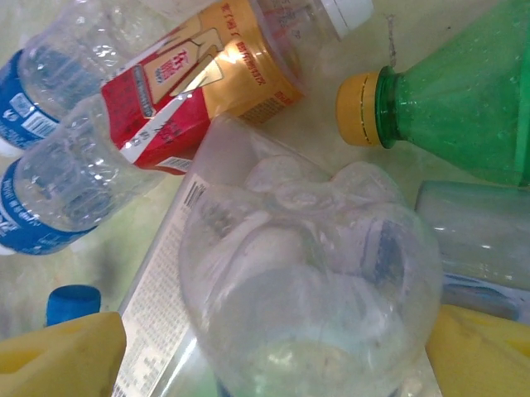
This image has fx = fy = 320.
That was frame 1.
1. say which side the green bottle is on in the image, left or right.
Right.
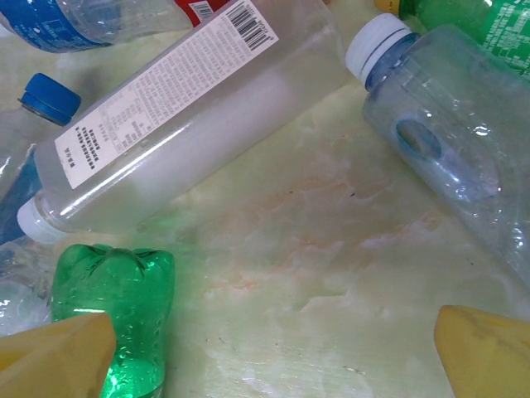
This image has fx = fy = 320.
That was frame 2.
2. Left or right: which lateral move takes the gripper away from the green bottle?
Right.
